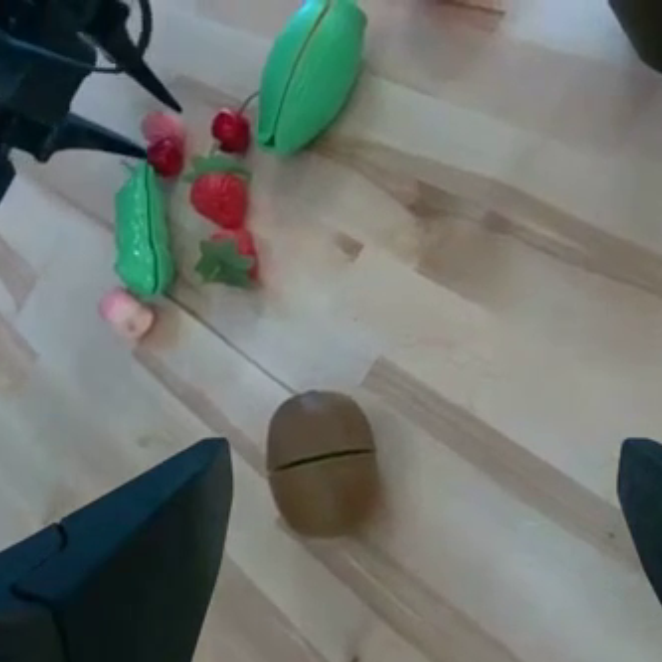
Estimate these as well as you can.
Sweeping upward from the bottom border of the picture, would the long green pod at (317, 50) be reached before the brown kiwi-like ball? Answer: no
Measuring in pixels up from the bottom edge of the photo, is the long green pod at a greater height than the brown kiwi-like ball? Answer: yes
